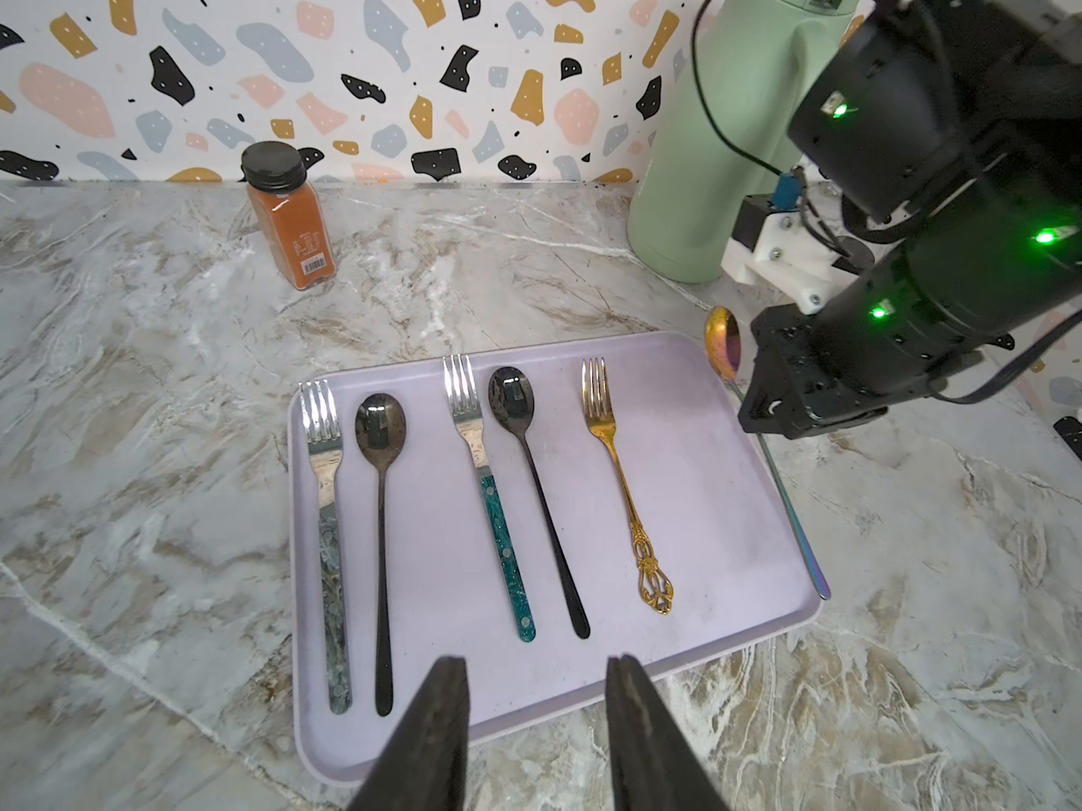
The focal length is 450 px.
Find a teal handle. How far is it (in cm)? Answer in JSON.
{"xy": [507, 559], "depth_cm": 32.1}
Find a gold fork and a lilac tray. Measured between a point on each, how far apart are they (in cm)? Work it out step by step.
Gold fork: at (598, 407), depth ≈ 40.1 cm
Lilac tray: at (706, 497), depth ≈ 37.9 cm
Offset across the image ≈ 11.3 cm
Depth offset = 40.1 − 37.9 = 2.2 cm
Distance = √(offset across the image² + depth offset²) = √(11.3² + 2.2²) = 11.5 cm
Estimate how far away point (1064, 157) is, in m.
0.149
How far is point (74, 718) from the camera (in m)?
0.250
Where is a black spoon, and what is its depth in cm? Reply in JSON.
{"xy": [381, 420], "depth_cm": 34.5}
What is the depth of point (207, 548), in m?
0.302
